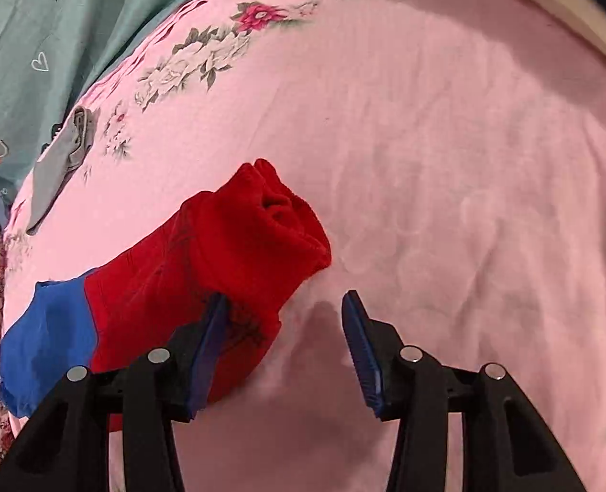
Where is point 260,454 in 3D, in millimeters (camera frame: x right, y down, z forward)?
(-21, 112, 126)

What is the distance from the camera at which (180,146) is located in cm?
25.6

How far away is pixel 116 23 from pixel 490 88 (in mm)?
633

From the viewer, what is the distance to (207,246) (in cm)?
11.7

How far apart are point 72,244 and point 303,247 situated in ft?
1.215

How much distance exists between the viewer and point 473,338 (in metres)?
0.109

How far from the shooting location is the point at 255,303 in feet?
0.380

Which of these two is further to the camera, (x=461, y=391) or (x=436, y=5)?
(x=436, y=5)

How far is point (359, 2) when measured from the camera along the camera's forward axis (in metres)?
0.247

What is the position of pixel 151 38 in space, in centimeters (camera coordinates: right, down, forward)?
(-28.1, -38.4, 39.1)

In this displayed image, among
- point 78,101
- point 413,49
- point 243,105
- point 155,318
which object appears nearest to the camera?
point 155,318

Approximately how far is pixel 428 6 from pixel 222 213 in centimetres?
30.0

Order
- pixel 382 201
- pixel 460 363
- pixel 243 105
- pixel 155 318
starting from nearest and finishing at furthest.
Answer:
pixel 460 363 < pixel 155 318 < pixel 382 201 < pixel 243 105

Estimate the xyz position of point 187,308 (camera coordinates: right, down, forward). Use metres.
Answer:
(-0.050, 0.028, 0.119)

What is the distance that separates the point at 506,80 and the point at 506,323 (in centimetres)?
17.2

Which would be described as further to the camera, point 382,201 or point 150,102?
point 150,102

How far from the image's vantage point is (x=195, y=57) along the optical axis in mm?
315

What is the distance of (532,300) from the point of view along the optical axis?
0.102 meters

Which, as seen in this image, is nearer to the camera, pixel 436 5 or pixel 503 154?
pixel 503 154

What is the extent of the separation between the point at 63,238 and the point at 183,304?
0.378 meters

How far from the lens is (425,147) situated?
0.510ft

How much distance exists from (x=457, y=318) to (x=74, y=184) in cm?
53.4

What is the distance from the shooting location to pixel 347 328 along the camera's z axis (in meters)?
0.110
